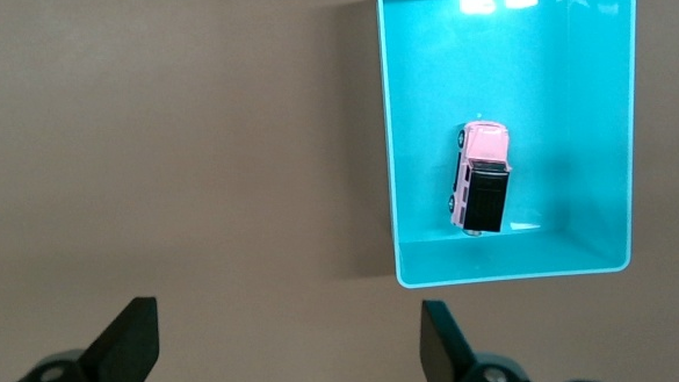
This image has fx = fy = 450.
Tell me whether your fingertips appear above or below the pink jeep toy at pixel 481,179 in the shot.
below
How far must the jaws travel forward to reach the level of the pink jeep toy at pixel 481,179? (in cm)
32.7 centimeters
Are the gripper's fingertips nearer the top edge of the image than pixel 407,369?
yes
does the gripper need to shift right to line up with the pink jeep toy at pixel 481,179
yes
